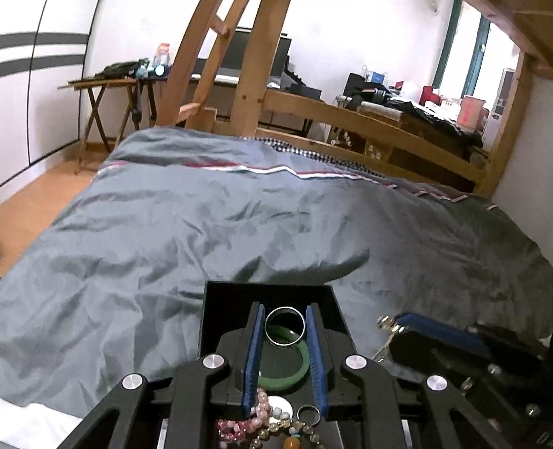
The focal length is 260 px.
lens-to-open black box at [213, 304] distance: 22 cm
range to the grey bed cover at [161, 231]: 32 cm
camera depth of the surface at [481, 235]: 60 cm
